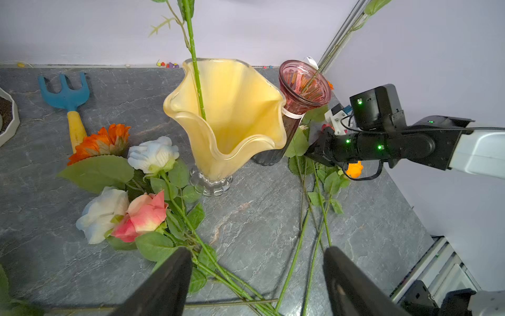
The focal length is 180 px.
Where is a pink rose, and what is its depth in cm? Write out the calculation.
Location: (146, 212)
Edges: (128, 207), (157, 226)
Span in pixels = √((157 - 128)² + (226 - 207)²) = 35 px
Real span ≈ 5.1 cm
Depth = focal length · real span / span in pixels = 180 · 5.1 / 35 = 26.2 cm
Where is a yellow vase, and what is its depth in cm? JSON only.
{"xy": [244, 108], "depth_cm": 27.0}
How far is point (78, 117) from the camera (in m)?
0.342
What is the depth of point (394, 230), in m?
0.496
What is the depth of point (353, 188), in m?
0.519
